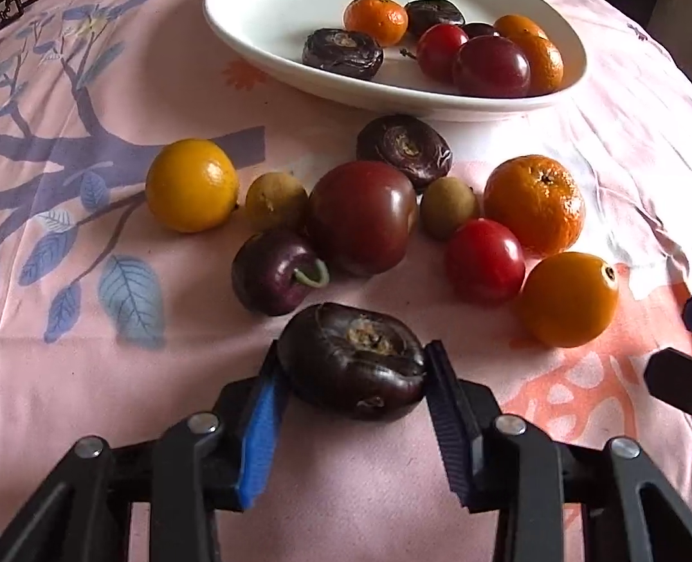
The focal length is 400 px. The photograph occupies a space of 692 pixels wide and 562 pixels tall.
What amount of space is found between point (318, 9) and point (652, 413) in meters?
0.312

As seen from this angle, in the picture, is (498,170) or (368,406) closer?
(368,406)

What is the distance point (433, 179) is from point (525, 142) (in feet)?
0.259

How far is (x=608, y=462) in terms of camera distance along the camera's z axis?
0.063 m

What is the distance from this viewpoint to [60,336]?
4.91 inches

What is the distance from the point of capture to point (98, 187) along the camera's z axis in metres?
0.156

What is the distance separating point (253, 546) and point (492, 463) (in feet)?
0.260

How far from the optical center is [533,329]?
5.21 inches

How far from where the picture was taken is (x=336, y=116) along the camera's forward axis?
7.21 inches

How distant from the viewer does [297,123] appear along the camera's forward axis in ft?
0.588

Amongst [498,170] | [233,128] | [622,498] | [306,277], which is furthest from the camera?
[233,128]

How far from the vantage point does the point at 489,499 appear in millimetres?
67

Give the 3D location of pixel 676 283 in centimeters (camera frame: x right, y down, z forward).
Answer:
(17.4, 0.6, 15.5)

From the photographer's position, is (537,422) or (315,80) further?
(315,80)

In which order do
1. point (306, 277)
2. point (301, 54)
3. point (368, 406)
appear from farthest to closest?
1. point (301, 54)
2. point (306, 277)
3. point (368, 406)

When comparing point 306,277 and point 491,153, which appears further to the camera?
point 491,153

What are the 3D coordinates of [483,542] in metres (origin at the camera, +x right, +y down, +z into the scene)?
(0.044, 0.088, 0.104)

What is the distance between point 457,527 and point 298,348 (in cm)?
8.0

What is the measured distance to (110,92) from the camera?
18.4 centimetres

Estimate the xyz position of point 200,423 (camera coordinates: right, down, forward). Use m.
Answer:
(-0.032, 0.032, 0.080)

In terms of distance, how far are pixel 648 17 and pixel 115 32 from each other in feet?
5.422

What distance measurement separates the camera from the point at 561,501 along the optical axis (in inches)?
2.17

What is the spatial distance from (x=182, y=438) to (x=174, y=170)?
94mm
